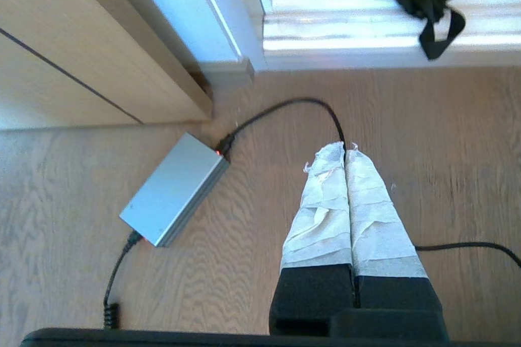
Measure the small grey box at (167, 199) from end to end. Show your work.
Real span: about 21.8 cm
Edges: (141, 234), (208, 147)
Span in pixels = sqrt((208 - 141)^2 + (234 - 147)^2) = 110 px
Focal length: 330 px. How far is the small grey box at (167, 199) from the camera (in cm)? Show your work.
Depth = focal length * real span / span in pixels = 330 * 21.8 / 110 = 65.4 cm
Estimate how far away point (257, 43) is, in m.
0.673
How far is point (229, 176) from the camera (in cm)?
71.9
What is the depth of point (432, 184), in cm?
68.2
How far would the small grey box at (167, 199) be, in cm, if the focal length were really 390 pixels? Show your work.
Depth = focal length * real span / span in pixels = 390 * 21.8 / 110 = 77.3 cm
